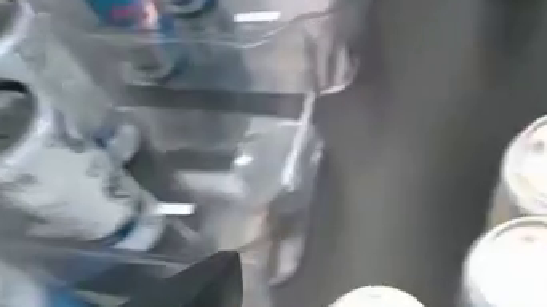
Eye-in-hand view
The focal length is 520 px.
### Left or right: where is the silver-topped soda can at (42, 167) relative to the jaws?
Left

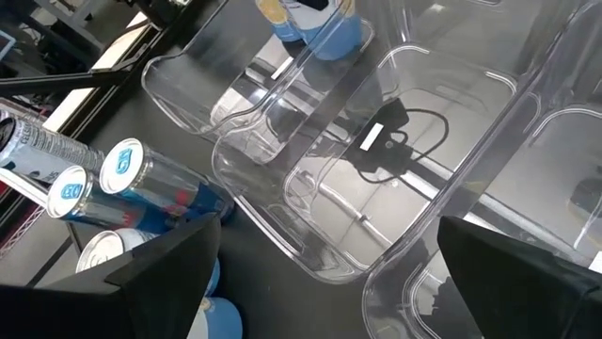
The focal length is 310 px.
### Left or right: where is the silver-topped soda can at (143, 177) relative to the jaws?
Left

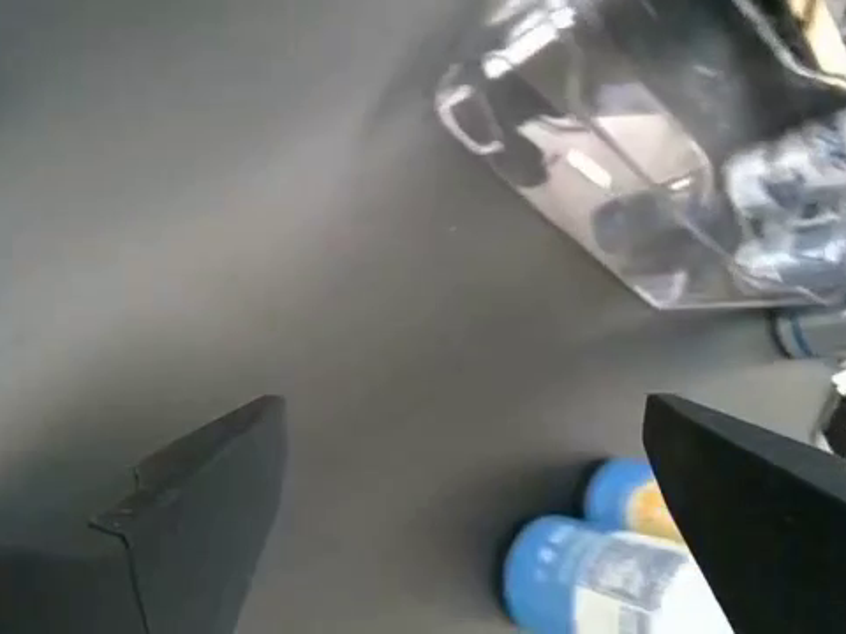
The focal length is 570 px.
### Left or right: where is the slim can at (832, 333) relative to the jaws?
Right

